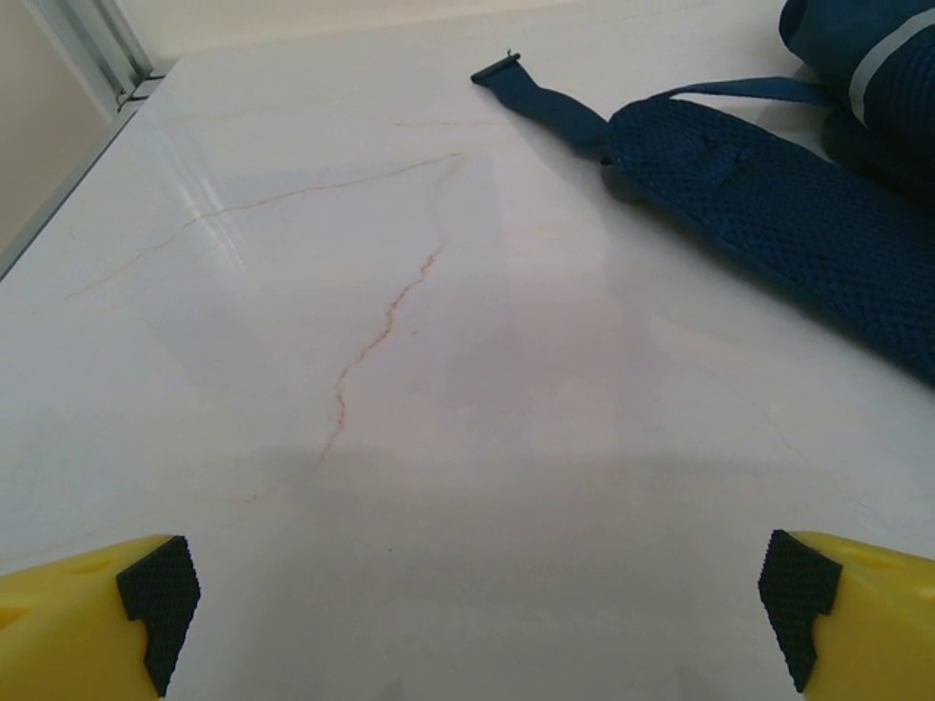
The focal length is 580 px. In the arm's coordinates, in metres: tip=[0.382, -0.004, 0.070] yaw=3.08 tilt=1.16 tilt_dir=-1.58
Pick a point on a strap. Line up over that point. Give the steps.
Strap: at (576, 123)
Spot straight below the gripper: (508, 651)
Error right in the image: about 0.042 m
Error up in the image: about 0.215 m
Image right, in the arm's axes = (cos(yaw), sin(yaw)) = (cos(3.08), sin(3.08)) = (-0.998, 0.062)
Image up, in the arm's axes = (-sin(yaw), cos(yaw)) = (-0.062, -0.998)
Move = error right * image right + error up * image up = 0.042 * (-0.998, 0.062) + 0.215 * (-0.062, -0.998) = (-0.055, -0.212) m
Target = tip + move = (0.382, -0.004) + (-0.055, -0.212) = (0.327, -0.216) m
Length of the move = sqrt((-0.055)^2 + (-0.212)^2) = 0.219 m
Lined up already (within 0.02 m)? 0.219 >= 0.02, so no
